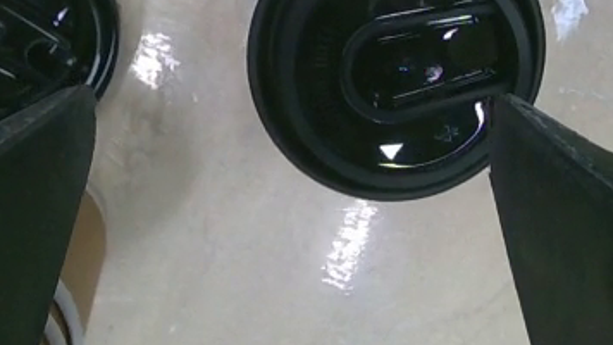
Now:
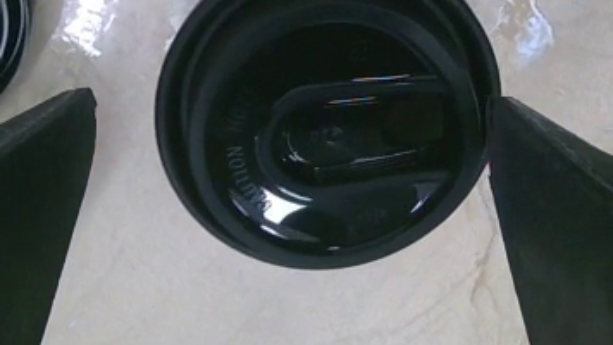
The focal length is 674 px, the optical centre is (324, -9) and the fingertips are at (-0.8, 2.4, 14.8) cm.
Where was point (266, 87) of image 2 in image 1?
[341, 25]
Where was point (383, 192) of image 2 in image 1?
[453, 111]
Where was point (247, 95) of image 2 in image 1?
[325, 33]
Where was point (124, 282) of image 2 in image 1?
[218, 282]
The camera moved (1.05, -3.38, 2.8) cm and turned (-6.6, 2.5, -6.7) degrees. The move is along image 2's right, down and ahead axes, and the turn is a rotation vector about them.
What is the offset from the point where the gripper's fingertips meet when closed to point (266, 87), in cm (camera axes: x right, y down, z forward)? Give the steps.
Same point in image 1: (341, 25)
Lens distortion: small
With the camera's turn undone = (341, 25) rotated by (6.6, -2.5, 6.7) degrees = (312, -53)
Shift in y = -53 - 87 = -140 px
Pixels from centre = -53 - (-9) = -44 px
Depth = (focal length × move down - pixels from centre × move ahead) / shift = (674 × (-3.38) - (-44) × 2.8) / (-140) = (-2278.12 - (-123.2)) / (-140) = -2154.92 / (-140) = 15.4 cm
Right of the camera = (x - centre x) × depth / focal length = (266 - 324) × 15.4 / 674 = -1.3 cm
Down from the camera = (y - centre y) × depth / focal length = (87 - (-9)) × 15.4 / 674 = 2.2 cm
From the fingertips = (right, down, depth) - fingertips = (-1.3, 2.2, 15.4) - (-0.8, 2.4, 14.8) = (-0.5, -0.2, 0.6) cm
Would closing now pinch that exact spot? maybe
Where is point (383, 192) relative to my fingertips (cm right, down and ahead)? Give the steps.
Same point in image 1: (453, 111)
Lens distortion: small
With the camera's turn undone = (453, 111) rotated by (6.6, -2.5, 6.7) degrees = (411, 44)
Shift in y = 44 - 192 = -148 px
Pixels from centre = 44 - (-9) = 53 px
Depth = (focal length × move down - pixels from centre × move ahead) / shift = (674 × (-3.38) - 53 × 2.8) / (-148) = (-2278.12 - 148.4) / (-148) = -2426.52 / (-148) = 16.4 cm
Right of the camera = (x - centre x) × depth / focal length = (383 - 324) × 16.4 / 674 = 1.4 cm
Down from the camera = (y - centre y) × depth / focal length = (192 - (-9)) × 16.4 / 674 = 4.9 cm
From the fingertips = (right, down, depth) - fingertips = (1.4, 4.9, 16.4) - (-0.8, 2.4, 14.8) = (2.2, 2.5, 1.6) cm
Would closing now pinch that exact spot? no
